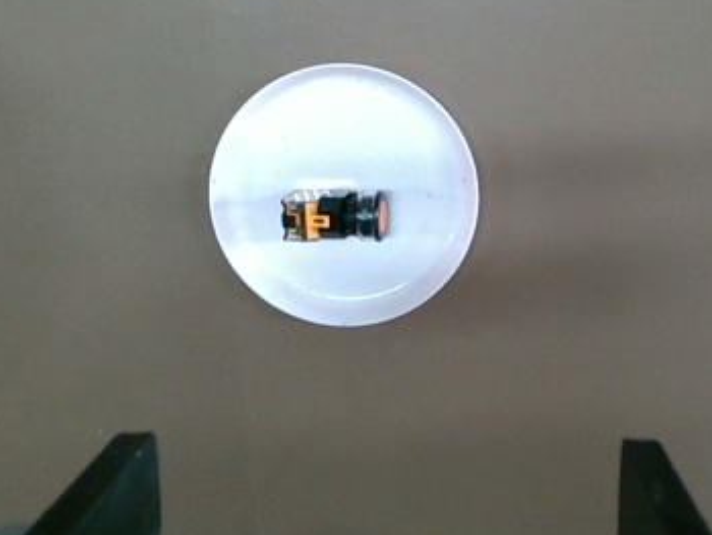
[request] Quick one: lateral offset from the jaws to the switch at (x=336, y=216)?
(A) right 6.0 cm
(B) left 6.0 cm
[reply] (B) left 6.0 cm
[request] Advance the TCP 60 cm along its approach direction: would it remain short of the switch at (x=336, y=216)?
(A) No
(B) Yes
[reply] (A) No
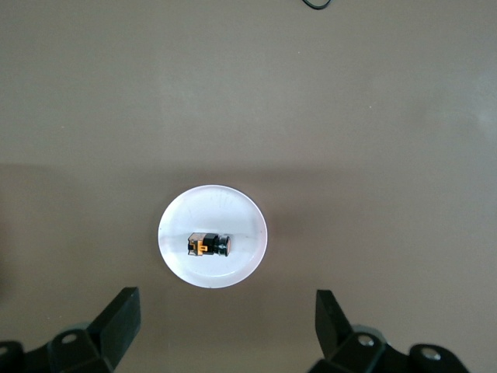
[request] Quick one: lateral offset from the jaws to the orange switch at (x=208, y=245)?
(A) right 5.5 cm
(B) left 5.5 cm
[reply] (B) left 5.5 cm
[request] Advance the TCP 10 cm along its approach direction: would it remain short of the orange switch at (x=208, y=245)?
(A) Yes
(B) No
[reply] (A) Yes
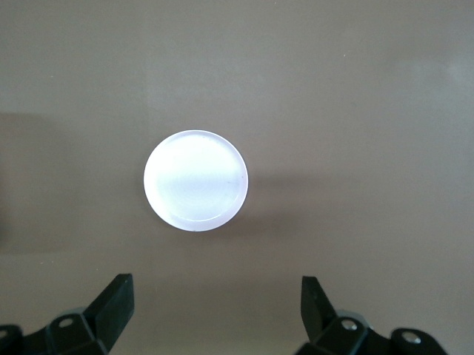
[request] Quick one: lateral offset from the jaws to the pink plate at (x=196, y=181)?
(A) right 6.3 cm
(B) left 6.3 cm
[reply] (B) left 6.3 cm
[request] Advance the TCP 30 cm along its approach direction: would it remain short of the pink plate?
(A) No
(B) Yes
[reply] (B) Yes
